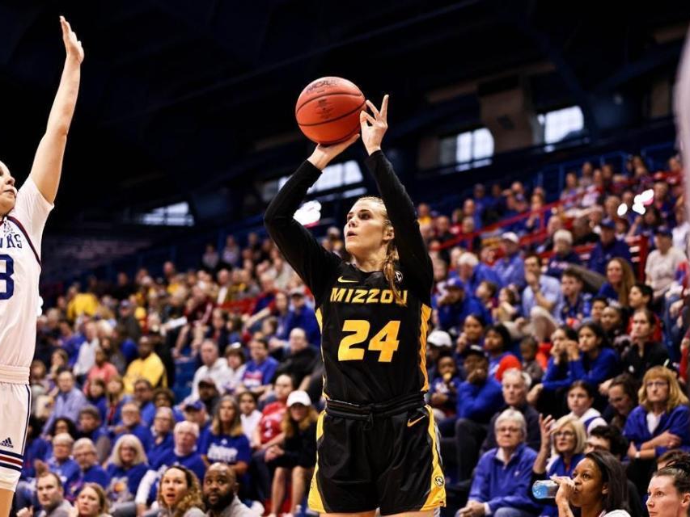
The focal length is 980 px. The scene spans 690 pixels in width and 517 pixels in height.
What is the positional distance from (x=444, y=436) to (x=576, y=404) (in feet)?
5.37

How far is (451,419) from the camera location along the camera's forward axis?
28.3 ft

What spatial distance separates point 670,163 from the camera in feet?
45.3

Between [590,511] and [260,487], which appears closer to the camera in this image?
[590,511]

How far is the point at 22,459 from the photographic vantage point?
3.86 metres

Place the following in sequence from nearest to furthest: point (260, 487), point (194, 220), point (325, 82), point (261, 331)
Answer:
point (325, 82) < point (260, 487) < point (261, 331) < point (194, 220)

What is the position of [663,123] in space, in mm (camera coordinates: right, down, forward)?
(5931, -2521, 18154)

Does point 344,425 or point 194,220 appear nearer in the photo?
point 344,425

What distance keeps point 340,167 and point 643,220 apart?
13.5 meters

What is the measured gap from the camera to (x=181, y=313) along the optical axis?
1616cm

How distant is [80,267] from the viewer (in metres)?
25.7

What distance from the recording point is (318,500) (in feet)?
13.3

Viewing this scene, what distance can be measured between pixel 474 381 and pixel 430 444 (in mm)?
4513

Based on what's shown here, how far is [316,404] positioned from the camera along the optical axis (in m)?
10.1

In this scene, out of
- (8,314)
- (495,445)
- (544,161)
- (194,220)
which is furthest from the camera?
(194,220)

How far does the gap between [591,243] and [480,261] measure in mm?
1537

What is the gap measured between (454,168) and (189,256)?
6.55m

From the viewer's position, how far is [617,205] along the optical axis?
11.9 meters

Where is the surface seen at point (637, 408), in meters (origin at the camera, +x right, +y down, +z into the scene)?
(2.13, 1.09, 7.10)

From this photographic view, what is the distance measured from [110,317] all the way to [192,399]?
18.6ft

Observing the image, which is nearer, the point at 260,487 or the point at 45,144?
the point at 45,144

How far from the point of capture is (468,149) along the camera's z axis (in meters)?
22.1

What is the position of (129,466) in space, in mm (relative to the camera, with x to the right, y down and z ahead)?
(-2144, 2068, 9743)
